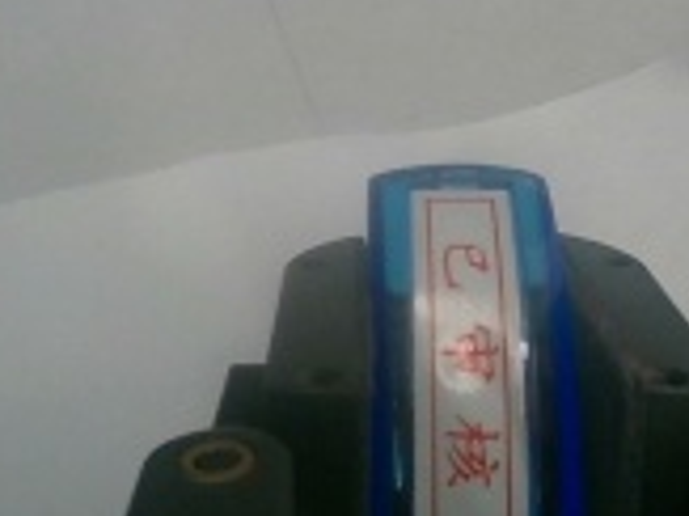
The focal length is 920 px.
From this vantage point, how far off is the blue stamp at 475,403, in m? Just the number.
0.08
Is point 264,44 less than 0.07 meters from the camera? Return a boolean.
false
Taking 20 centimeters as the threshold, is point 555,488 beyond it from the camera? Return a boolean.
false
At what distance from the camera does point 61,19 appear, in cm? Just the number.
17
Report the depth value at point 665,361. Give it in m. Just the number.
0.08
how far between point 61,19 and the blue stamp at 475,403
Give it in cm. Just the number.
12
